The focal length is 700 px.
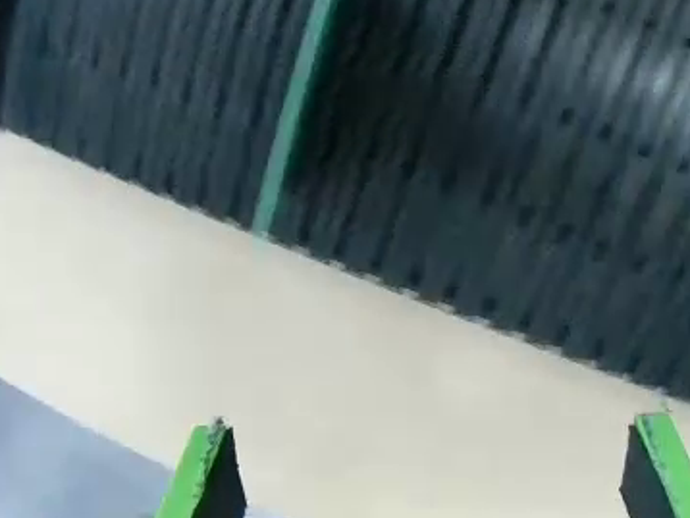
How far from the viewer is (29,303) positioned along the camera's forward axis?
1.215 feet

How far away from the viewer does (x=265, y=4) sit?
256mm

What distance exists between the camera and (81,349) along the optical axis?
0.370 meters

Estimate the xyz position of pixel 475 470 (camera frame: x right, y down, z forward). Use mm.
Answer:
(61, 102, 322)

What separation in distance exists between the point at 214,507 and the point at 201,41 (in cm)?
19.7

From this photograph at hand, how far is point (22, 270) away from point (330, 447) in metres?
0.194

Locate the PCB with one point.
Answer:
[313, 58]

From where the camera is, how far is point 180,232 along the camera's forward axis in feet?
1.044

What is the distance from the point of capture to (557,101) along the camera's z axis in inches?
9.36

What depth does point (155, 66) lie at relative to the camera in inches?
10.89

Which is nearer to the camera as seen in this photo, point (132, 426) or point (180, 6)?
point (180, 6)

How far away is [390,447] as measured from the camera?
331 mm

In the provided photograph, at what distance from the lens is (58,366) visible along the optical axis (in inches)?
15.10

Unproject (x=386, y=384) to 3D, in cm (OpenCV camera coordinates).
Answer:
(1.8, 5.7, 31.6)

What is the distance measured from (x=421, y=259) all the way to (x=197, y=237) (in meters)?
0.106

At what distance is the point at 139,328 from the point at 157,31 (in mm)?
152

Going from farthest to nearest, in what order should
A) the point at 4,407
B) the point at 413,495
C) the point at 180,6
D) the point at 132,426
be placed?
the point at 4,407 → the point at 132,426 → the point at 413,495 → the point at 180,6

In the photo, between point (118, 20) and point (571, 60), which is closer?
point (571, 60)
